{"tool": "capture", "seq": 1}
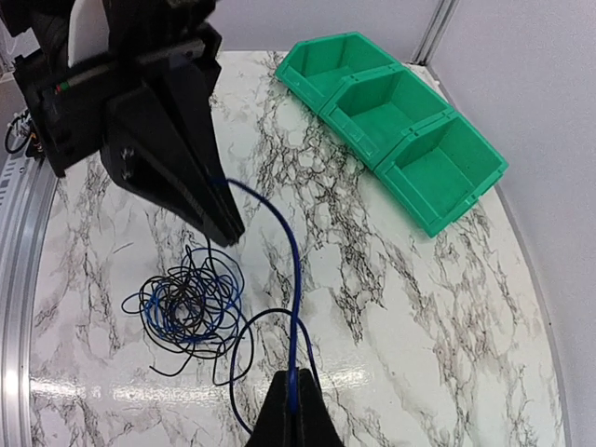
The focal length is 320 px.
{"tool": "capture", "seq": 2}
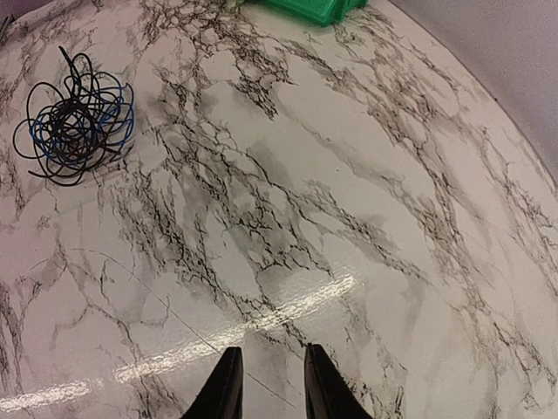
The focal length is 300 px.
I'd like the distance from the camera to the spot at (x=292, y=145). Approx. 26.4 centimeters.
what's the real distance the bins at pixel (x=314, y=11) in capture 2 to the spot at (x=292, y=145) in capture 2 Approx. 19.9 centimeters.
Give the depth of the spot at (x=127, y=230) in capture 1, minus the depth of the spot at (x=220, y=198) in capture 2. 12.2 centimeters.
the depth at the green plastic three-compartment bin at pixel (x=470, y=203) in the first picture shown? Approx. 35.7 centimeters.
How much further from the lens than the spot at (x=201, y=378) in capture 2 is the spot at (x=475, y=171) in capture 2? Approx. 8.7 centimeters.
